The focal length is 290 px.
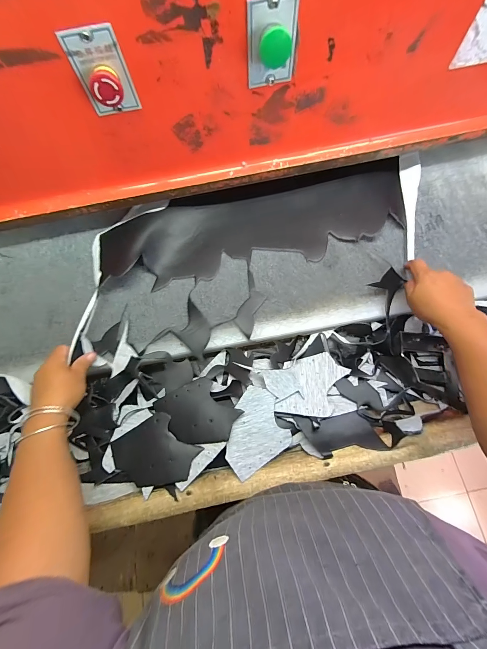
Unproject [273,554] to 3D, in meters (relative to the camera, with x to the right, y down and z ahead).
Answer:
(0.023, 0.173, 0.215)

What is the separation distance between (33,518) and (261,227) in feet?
1.711

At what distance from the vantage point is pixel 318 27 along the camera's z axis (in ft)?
1.155

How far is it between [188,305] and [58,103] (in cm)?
32.3

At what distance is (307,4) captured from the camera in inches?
12.91

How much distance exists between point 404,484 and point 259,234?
1.378 meters

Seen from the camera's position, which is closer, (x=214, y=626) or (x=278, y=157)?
(x=214, y=626)

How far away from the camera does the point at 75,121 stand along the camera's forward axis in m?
0.400

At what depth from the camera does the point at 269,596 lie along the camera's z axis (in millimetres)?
185

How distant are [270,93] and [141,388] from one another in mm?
496

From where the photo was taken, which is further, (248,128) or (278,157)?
(278,157)

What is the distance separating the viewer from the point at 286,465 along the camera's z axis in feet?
1.385

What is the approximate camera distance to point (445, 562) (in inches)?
7.49

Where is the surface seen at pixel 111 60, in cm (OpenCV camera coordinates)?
(-15.6, -31.3, 34.0)

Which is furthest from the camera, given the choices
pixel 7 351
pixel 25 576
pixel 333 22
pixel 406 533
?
pixel 7 351

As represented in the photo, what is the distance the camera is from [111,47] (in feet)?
1.082

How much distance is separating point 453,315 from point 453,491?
1.265 metres

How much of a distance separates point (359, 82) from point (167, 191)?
0.345m

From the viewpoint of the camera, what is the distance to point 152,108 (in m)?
0.401

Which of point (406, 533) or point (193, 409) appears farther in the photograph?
point (193, 409)

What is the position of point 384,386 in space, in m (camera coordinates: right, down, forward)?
(0.230, 0.102, 0.467)

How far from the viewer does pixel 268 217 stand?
542mm

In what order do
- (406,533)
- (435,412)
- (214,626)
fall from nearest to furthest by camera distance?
(214,626) < (406,533) < (435,412)
